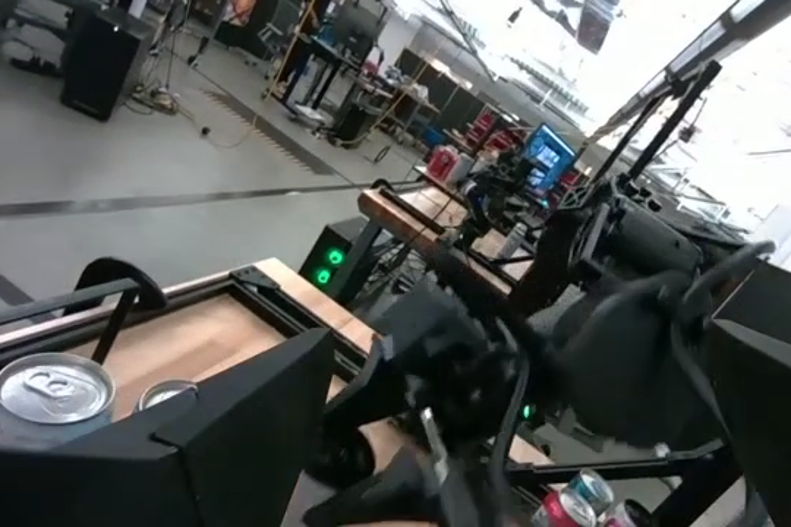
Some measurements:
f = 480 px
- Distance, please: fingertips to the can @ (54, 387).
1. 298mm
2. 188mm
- 1
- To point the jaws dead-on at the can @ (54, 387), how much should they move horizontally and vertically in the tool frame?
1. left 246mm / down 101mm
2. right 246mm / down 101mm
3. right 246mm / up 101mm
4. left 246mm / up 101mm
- 1
